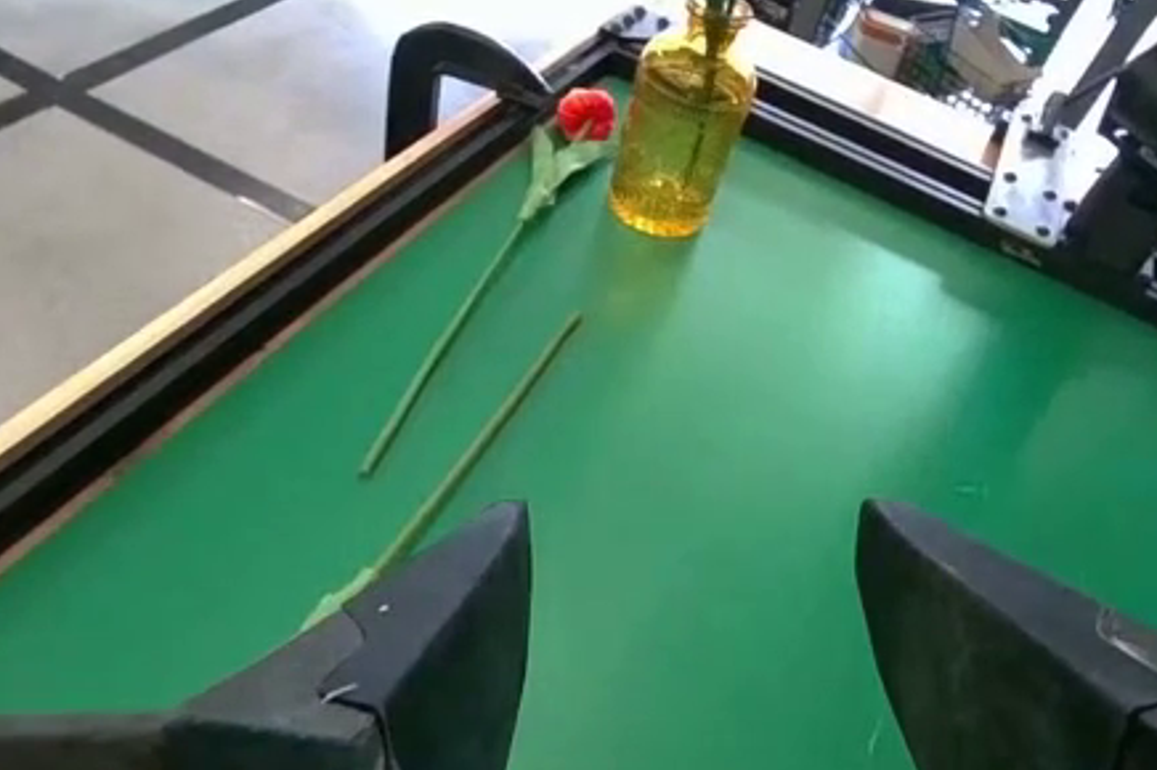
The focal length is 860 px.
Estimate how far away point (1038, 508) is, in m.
0.423
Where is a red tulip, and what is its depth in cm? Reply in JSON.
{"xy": [587, 104], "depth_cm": 52.5}
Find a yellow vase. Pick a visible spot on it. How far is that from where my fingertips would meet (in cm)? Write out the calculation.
Where the fingertips would meet: pixel (696, 544), depth ~ 11.0 cm
Yellow vase: pixel (693, 91), depth ~ 45.3 cm
Ahead = object depth - fingertip depth = 45.3 - 11.0 = 34.3 cm
Right of the fingertips ~ 3.1 cm
Down from the fingertips ~ -17.8 cm
Total distance = sqrt(ahead**2 + right**2 + down**2) = sqrt(34.3**2 + 3.1**2 + (-17.8)**2) = 38.8 cm
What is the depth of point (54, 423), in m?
0.315
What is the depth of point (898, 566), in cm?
9.3
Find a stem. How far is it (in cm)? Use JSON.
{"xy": [476, 296], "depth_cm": 42.9}
